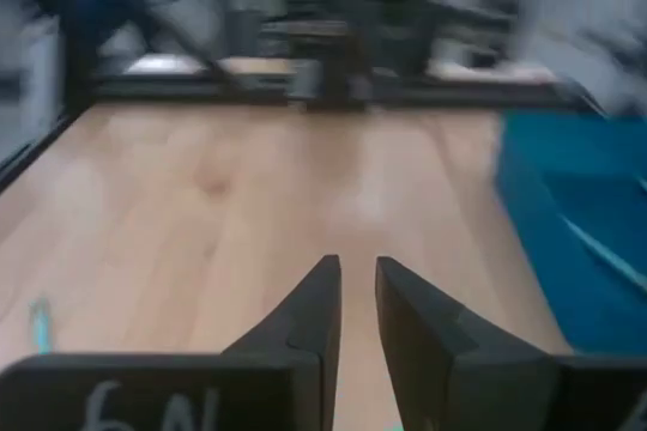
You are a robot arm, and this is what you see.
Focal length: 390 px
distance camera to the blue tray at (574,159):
43.4 cm
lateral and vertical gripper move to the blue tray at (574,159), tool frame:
right 27.0 cm, then down 4.1 cm
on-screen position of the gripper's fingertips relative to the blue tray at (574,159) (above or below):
below
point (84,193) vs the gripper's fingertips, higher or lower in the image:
higher
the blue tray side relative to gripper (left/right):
right
